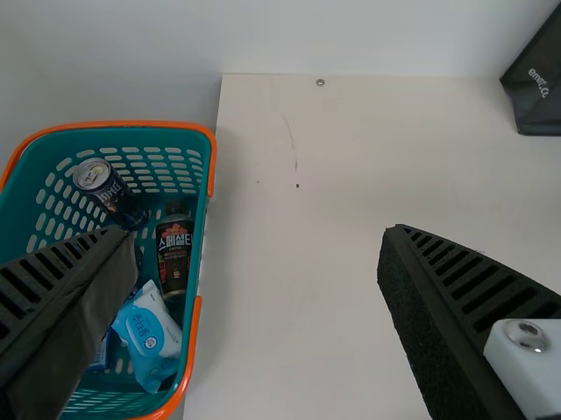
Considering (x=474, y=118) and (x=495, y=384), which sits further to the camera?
(x=474, y=118)

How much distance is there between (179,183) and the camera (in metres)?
0.599

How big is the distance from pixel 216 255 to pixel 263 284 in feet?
0.244

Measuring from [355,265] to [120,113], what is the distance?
0.543 metres

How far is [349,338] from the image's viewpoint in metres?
0.407

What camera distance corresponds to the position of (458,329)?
7.4 centimetres

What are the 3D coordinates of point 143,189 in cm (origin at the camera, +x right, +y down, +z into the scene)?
(-24.8, -2.8, 61.6)

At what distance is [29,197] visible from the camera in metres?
0.451

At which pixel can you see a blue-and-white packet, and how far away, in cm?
(151,337), 48.0 cm

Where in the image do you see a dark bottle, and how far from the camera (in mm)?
[173, 249], 526 mm

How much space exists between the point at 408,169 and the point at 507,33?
0.263m

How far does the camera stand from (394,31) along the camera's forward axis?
0.518 meters

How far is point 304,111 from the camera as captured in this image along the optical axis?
0.558 m

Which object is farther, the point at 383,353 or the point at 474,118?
the point at 474,118

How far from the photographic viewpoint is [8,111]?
0.542 m

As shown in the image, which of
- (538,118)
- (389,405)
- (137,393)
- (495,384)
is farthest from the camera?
(538,118)

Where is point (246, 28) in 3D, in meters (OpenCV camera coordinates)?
(-0.051, -0.268, 0.516)

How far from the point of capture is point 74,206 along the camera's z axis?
0.534 meters

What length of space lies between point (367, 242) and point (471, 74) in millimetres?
374
